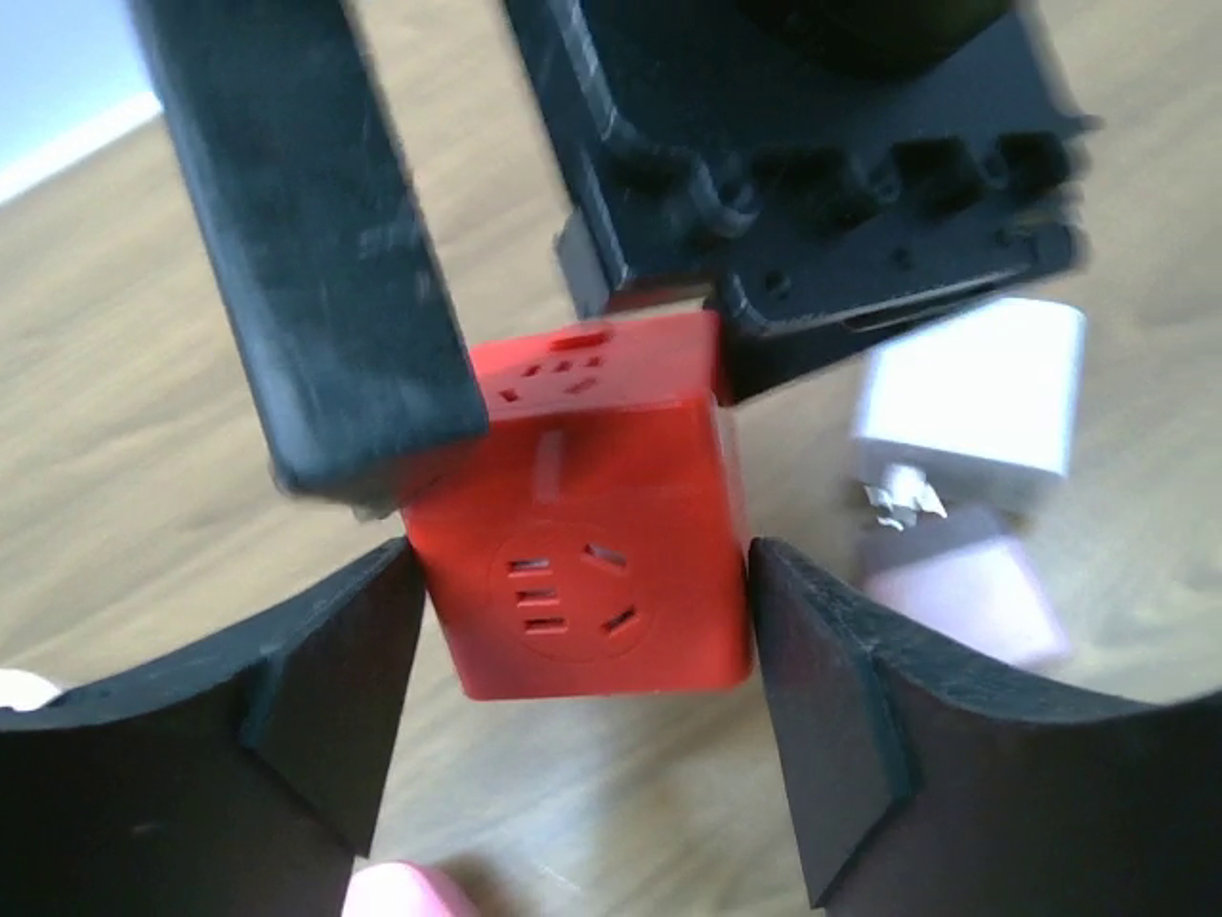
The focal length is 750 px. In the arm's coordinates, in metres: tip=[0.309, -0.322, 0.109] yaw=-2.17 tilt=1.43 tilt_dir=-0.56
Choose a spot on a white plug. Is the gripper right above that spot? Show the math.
White plug: at (976, 390)
Where the gripper would land: (587, 550)
Offset right in the picture ≈ 0.097 m
Offset up in the picture ≈ 0.063 m
Picture right, in the arm's axes = (cos(yaw), sin(yaw)) = (cos(-2.17), sin(-2.17)) = (-0.564, -0.826)
Picture up, in the arm's axes = (-sin(yaw), cos(yaw)) = (0.826, -0.564)
Move = offset right × picture right + offset up × picture up = 0.097 × (-0.564, -0.826) + 0.063 × (0.826, -0.564) = (-0.003, -0.116) m
Goal = tip + move = (0.309, -0.322) + (-0.003, -0.116) = (0.306, -0.438) m
Length of the move = √((-0.003)² + (-0.116)²) = 0.116 m
Lined up (within 0.02 m)? 0.116 ≥ 0.02, so no
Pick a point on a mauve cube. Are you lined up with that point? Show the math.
Mauve cube: at (955, 595)
Where the gripper would land: (587, 550)
Offset right in the picture ≈ 0.081 m
Offset up in the picture ≈ 0.007 m (measured parallel to the ground, though from here the point appears below the landing spot)
Picture right, in the arm's axes = (cos(yaw), sin(yaw)) = (cos(-2.17), sin(-2.17)) = (-0.564, -0.826)
Picture up, in the arm's axes = (-sin(yaw), cos(yaw)) = (0.826, -0.564)
Move = offset right × picture right + offset up × picture up = 0.081 × (-0.564, -0.826) + 0.007 × (0.826, -0.564) = (-0.040, -0.071) m
Goal = tip + move = (0.309, -0.322) + (-0.040, -0.071) = (0.269, -0.393) m
Length of the move = √((-0.040)² + (-0.071)²) = 0.081 m
Lined up (within 0.02 m)? 0.081 ≥ 0.02, so no
